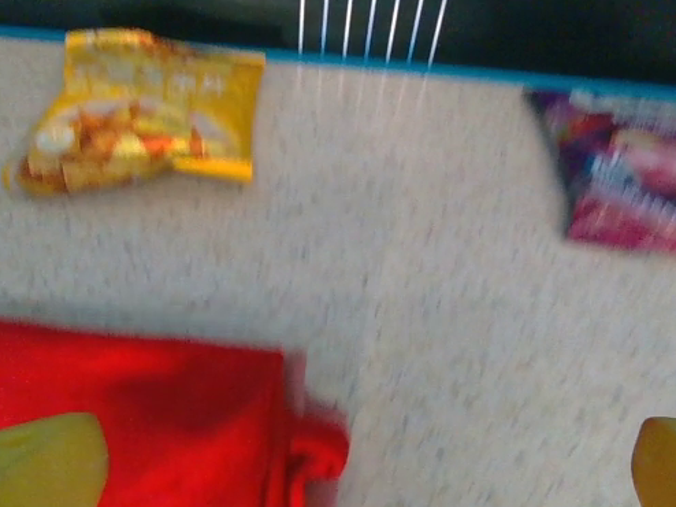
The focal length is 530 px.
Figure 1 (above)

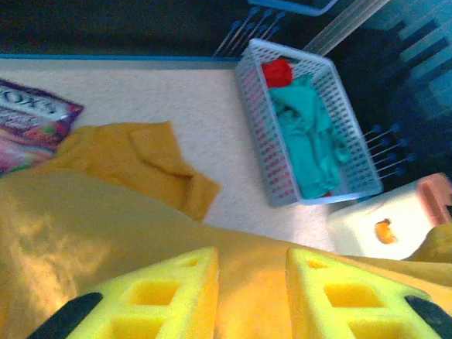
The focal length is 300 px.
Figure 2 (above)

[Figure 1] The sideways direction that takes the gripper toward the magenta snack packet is right.
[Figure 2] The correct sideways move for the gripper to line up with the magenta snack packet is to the left.
